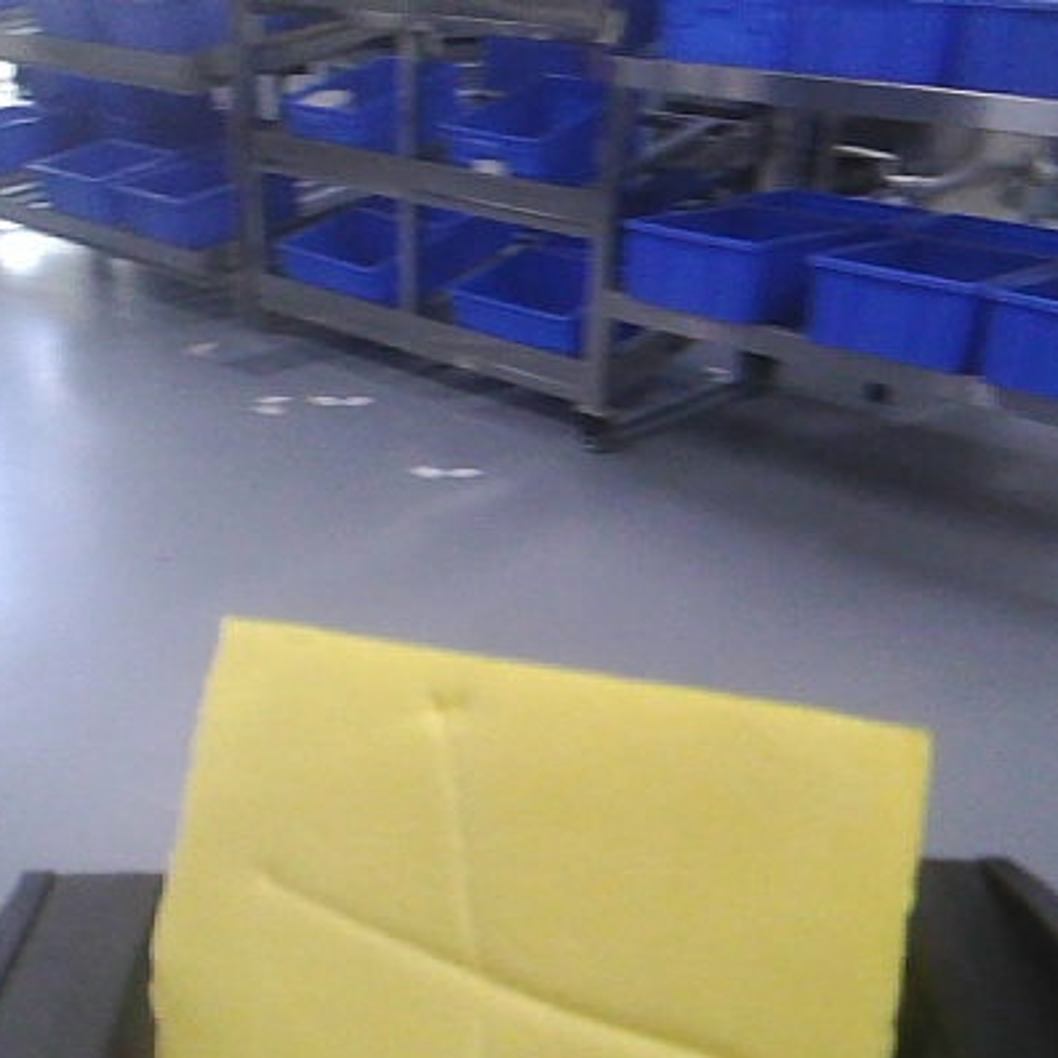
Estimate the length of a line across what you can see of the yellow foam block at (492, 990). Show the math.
Actual span: about 5.7 cm
Edge pixels: (155, 944), (892, 1045)
Span in pixels = sqrt((892 - 155)^2 + (1045 - 944)^2) = 744 px
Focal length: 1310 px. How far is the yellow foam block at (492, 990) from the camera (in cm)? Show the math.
Distance from the camera = focal length * actual span / span in pixels = 1310 * 5.7 / 744 = 10.0 cm
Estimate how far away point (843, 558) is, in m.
2.45
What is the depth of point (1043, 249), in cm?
265.6
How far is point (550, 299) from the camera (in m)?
3.23
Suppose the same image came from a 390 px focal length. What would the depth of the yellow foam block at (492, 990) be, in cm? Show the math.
Distance from the camera = focal length * actual span / span in pixels = 390 * 5.7 / 744 = 3.0 cm
